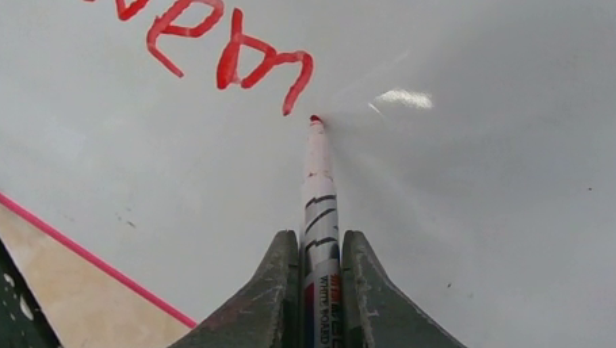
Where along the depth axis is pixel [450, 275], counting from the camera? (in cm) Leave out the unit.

20.7

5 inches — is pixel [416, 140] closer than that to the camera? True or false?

False.

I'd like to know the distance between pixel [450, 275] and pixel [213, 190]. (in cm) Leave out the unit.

9.4

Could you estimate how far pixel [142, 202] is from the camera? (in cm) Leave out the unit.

25.1

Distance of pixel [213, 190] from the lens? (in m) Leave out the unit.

0.229

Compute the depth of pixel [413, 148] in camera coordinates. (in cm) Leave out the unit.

18.0

